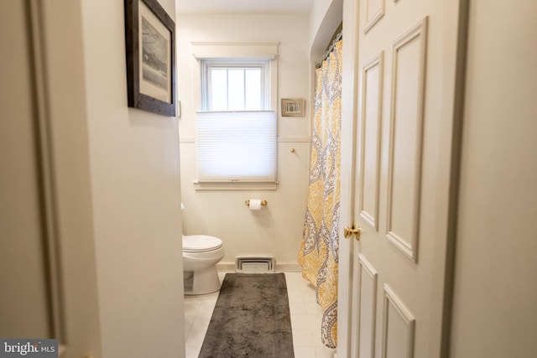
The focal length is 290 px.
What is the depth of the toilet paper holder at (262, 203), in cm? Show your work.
Edge pixels: (245, 202), (267, 202)
True size ≈ 22.7 cm
Size in pixels = 267 - 245 = 22 px
Depth = focal length × true size / size in pixels = 290 × 22.7 / 22 = 299.2 cm
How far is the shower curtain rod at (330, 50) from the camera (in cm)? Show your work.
Edge pixels: (341, 33), (316, 68)
True size ≈ 33.6 cm
Size in pixels = √((341 - 316)² + (68 - 33)²) = 43 px
Depth = focal length × true size / size in pixels = 290 × 33.6 / 43 = 226.6 cm
